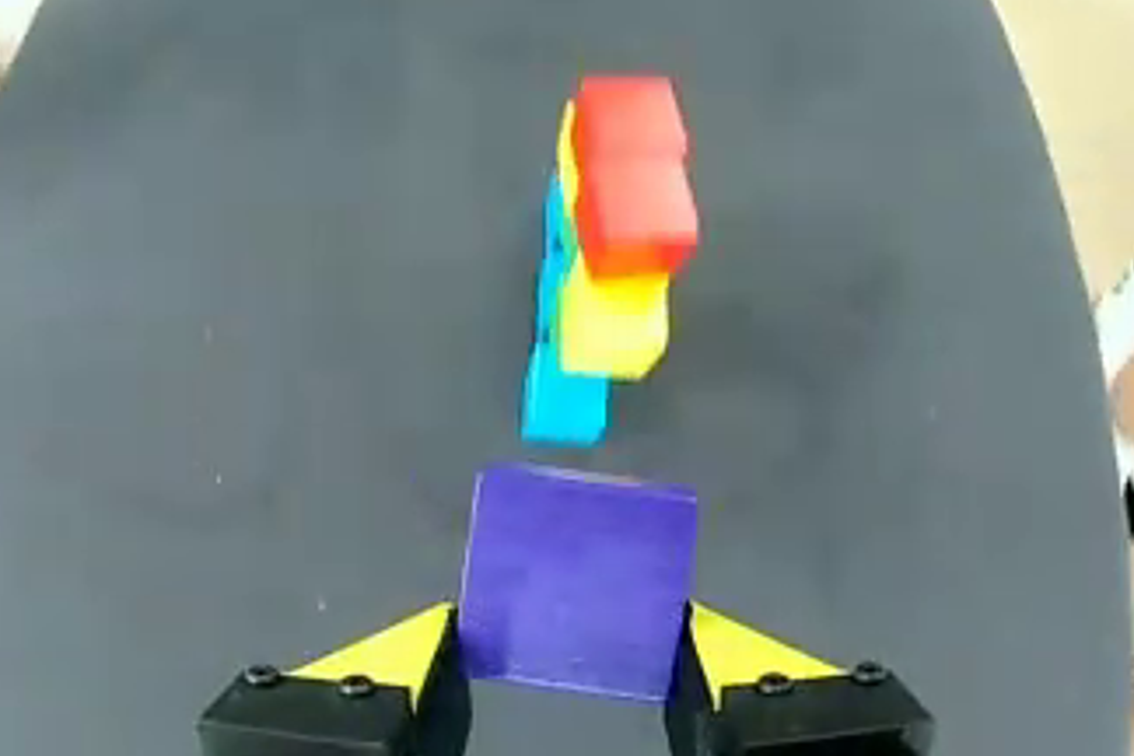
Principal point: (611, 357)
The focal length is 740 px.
Q1. Measured from the camera, what are the coordinates of the red cubes along x right, y down, z forward? Please use millimetres.
A1. (13, -54, 222)

